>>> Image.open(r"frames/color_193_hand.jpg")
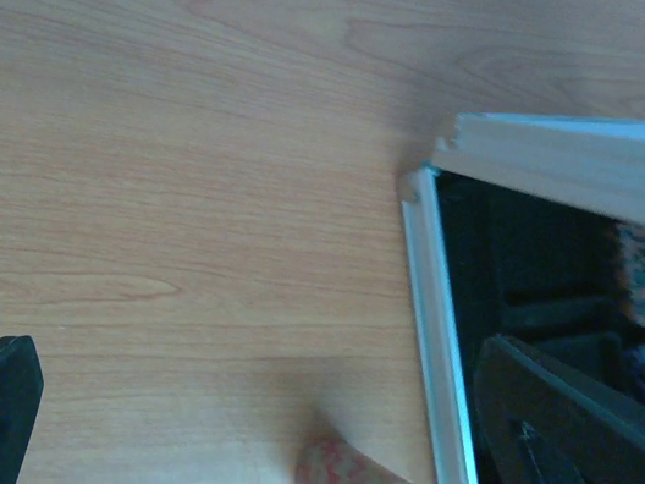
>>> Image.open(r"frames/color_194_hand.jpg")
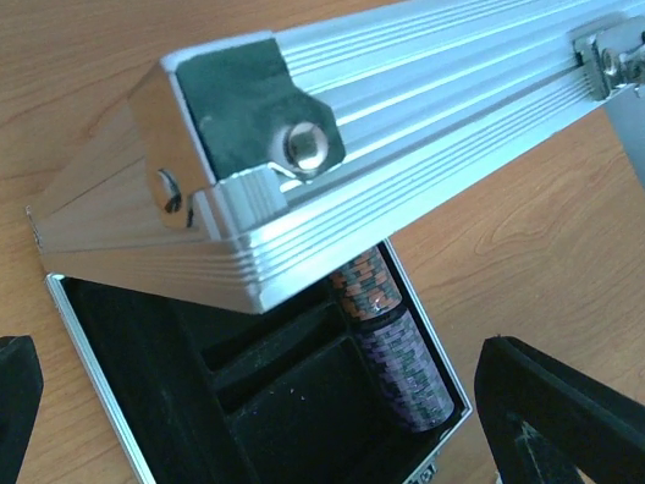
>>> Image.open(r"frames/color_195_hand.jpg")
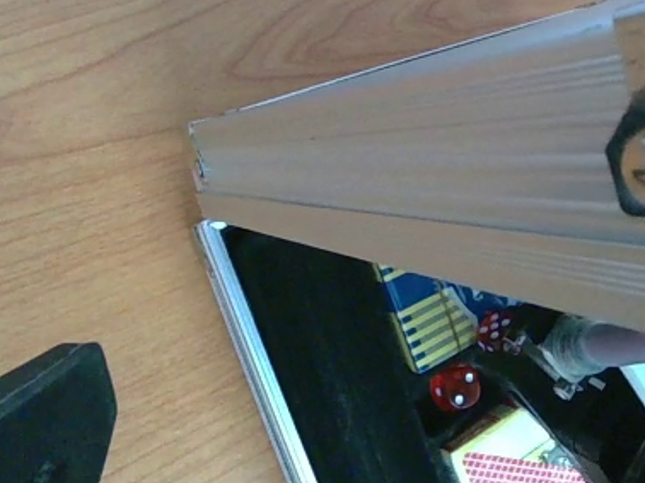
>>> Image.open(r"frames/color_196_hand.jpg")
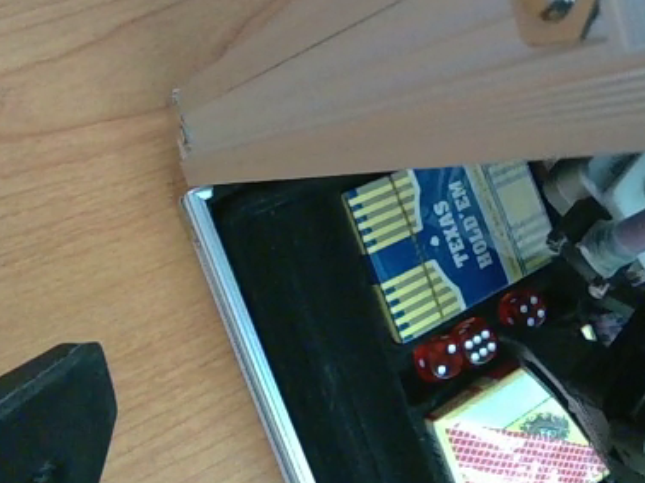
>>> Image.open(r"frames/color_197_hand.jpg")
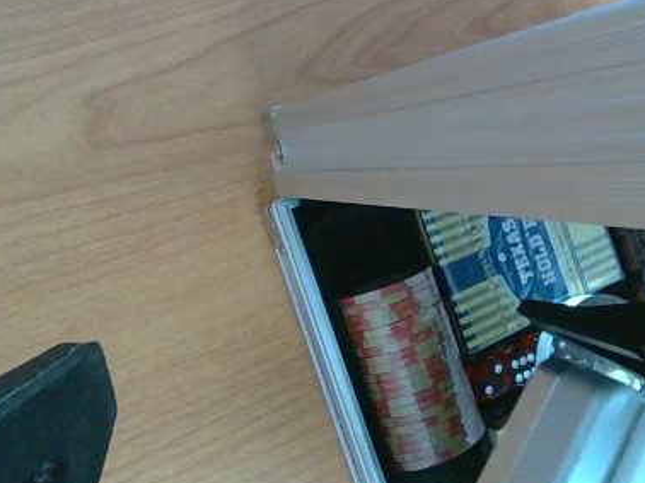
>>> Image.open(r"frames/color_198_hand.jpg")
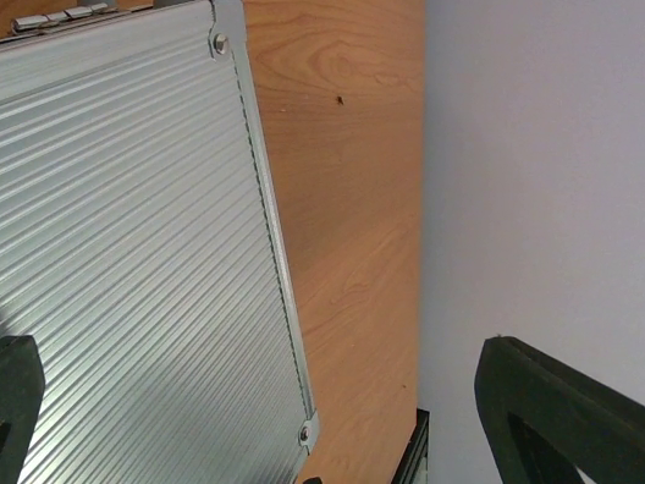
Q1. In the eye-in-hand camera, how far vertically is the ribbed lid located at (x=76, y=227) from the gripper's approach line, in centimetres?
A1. Up 1.7 centimetres.

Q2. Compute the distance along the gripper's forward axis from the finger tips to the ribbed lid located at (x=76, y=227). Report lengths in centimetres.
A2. Around 2.5 centimetres.

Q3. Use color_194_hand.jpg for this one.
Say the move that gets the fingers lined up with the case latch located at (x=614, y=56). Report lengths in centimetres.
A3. Right 7.3 centimetres, then up 5.6 centimetres.

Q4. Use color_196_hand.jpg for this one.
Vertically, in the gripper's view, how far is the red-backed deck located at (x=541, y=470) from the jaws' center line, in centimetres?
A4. Down 17.2 centimetres.

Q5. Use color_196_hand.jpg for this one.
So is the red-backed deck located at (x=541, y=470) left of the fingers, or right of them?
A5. Right.

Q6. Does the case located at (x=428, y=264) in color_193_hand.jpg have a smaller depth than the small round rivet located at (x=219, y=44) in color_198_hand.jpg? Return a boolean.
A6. False

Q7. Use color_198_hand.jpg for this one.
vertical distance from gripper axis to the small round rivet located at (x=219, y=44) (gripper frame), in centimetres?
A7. Up 5.1 centimetres.

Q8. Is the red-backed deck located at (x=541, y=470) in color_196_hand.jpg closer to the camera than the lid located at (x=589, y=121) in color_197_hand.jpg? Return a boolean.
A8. False

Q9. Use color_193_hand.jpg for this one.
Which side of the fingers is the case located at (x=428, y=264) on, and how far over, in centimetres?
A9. Right 10.0 centimetres.

